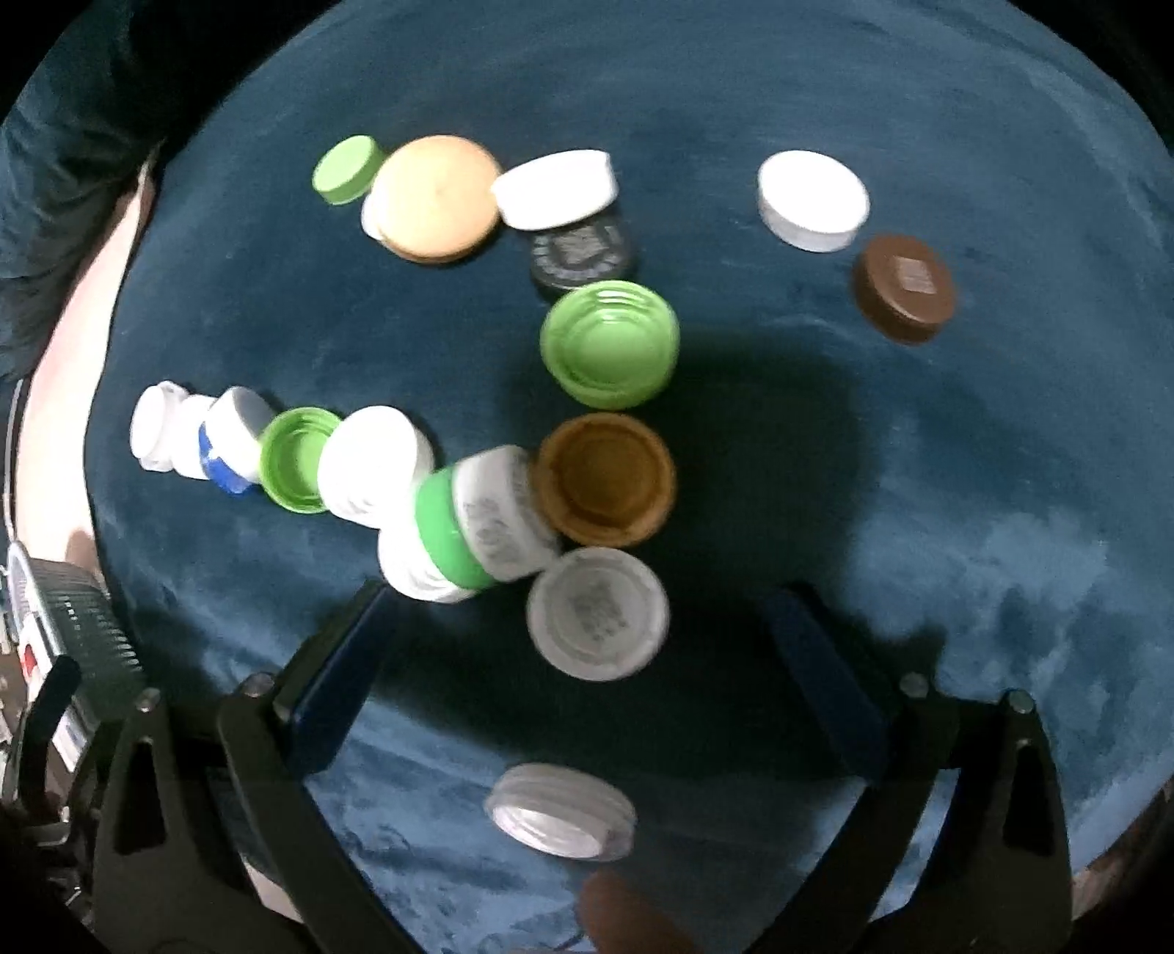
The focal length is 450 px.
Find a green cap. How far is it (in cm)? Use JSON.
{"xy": [609, 339], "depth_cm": 10.1}
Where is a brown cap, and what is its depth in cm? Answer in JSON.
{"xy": [902, 286], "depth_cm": 8.7}
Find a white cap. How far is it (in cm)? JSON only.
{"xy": [556, 809], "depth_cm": 8.8}
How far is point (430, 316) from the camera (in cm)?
12.4
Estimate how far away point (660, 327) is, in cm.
9.9
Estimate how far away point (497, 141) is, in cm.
12.5
